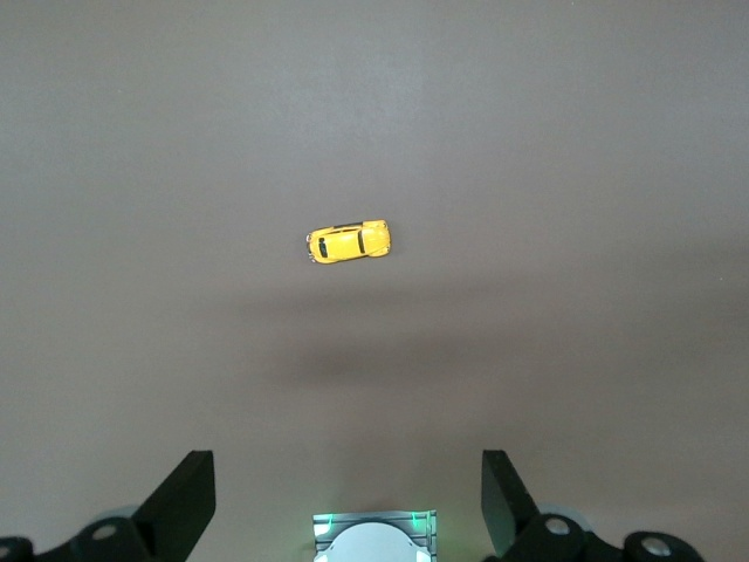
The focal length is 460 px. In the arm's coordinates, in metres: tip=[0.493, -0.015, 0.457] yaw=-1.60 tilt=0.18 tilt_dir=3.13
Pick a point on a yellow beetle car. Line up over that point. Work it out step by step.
Yellow beetle car: pixel (342, 242)
Where the gripper would land: (368, 244)
Error right in the picture ≈ -0.033 m
Error up in the picture ≈ 0.004 m
Picture right, in the arm's axes = (cos(yaw), sin(yaw)) = (cos(-1.60), sin(-1.60)) = (-0.029, -1.000)
Picture up, in the arm's axes = (-sin(yaw), cos(yaw)) = (1.000, -0.029)
Move = error right * picture right + error up * picture up = -0.033 * (-0.029, -1.000) + 0.004 * (1.000, -0.029) = (0.005, 0.033) m
Goal = tip + move = (0.493, -0.015) + (0.005, 0.033) = (0.498, 0.018) m
Distance to move = sqrt(0.005^2 + 0.033^2) = 0.033 m
Lined up before moving (within 0.02 m)? 0.033 >= 0.02, so no
